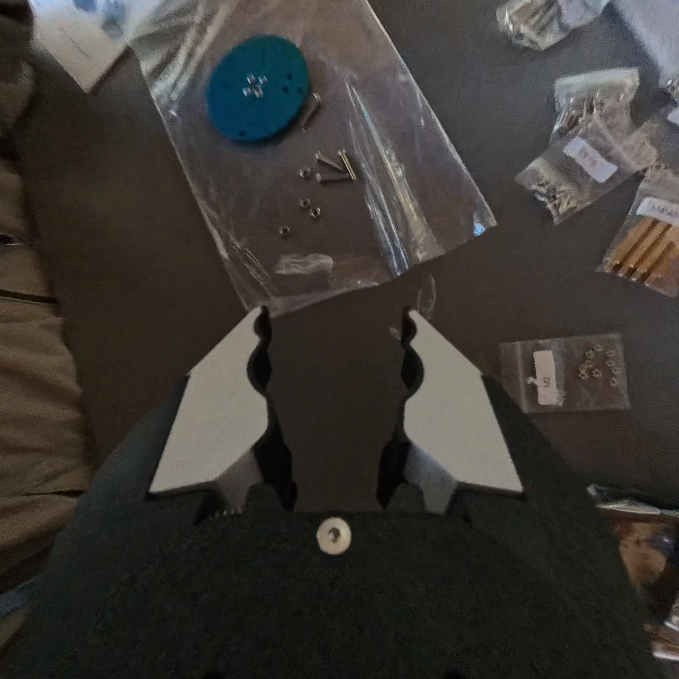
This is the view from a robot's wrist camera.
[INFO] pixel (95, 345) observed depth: 22.7 centimeters
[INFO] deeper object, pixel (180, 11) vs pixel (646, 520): pixel (180, 11)
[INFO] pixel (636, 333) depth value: 15.5 centimeters
